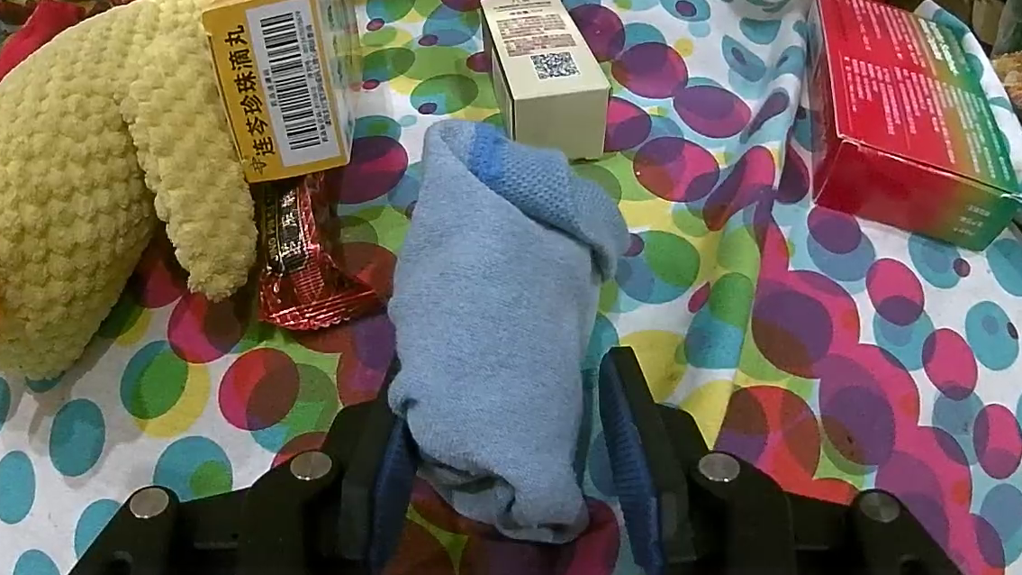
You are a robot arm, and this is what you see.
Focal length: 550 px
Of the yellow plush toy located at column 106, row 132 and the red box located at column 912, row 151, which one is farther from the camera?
red box
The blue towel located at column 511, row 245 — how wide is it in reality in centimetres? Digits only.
3.8
